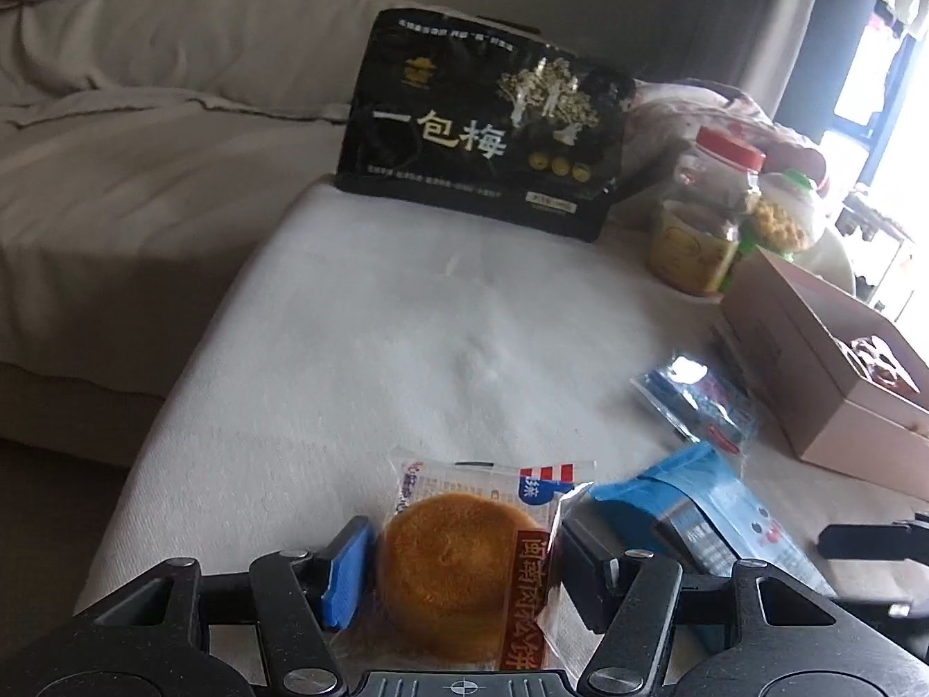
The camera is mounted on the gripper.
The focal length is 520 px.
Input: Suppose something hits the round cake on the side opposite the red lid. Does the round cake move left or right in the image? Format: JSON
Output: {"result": "right"}
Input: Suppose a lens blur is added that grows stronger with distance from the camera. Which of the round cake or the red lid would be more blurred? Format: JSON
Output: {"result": "the red lid"}
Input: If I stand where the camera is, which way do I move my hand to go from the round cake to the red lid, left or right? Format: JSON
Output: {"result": "right"}
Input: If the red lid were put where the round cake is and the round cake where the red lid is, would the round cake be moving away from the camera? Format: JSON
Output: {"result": "yes"}
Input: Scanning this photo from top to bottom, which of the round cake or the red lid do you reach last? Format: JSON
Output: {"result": "the round cake"}
